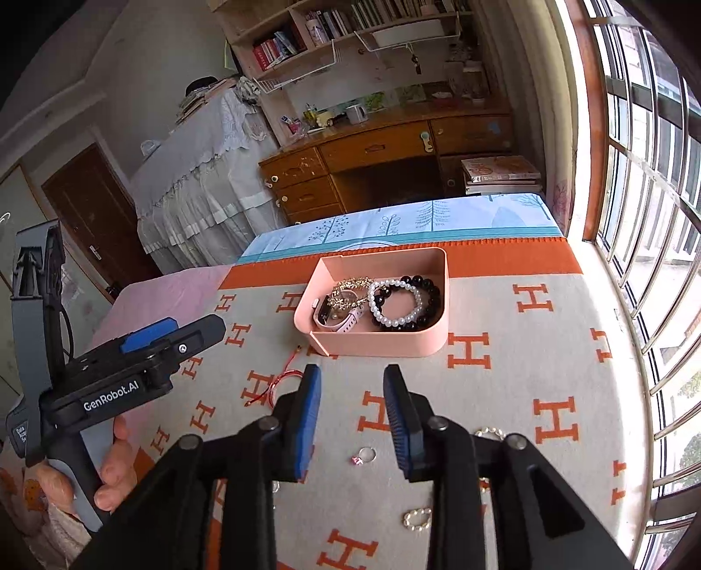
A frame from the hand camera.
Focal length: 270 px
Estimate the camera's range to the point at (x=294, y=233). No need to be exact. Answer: 0.59 m.
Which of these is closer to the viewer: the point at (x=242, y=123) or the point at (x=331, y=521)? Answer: The point at (x=331, y=521).
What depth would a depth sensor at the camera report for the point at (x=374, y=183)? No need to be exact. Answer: 1.41 m.
